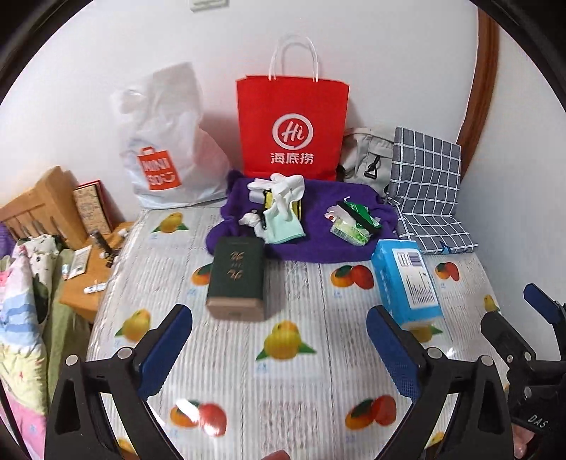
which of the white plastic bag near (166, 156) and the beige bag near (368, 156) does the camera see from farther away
The beige bag.
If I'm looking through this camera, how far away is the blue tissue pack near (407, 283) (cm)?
Approximately 30.2 centimetres.
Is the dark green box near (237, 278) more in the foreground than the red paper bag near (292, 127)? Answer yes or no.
Yes.
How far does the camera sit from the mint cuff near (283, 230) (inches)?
Approximately 15.6 inches.
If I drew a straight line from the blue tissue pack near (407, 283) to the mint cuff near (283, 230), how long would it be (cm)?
Approximately 23.5 centimetres.
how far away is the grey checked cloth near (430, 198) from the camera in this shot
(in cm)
Approximately 47.1 centimetres.
